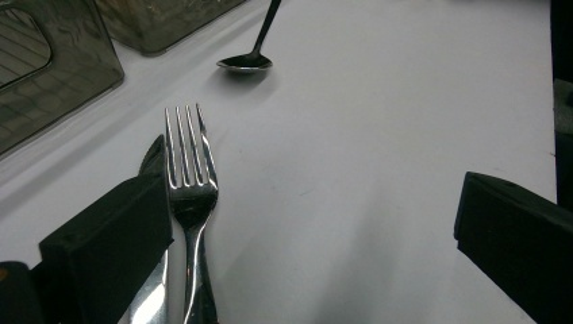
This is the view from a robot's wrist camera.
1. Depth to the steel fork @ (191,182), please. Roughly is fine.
Roughly 15 cm.
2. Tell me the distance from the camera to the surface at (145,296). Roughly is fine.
The depth is 11 cm.
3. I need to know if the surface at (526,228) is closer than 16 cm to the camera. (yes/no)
yes
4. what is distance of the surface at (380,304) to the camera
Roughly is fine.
12 cm or so.
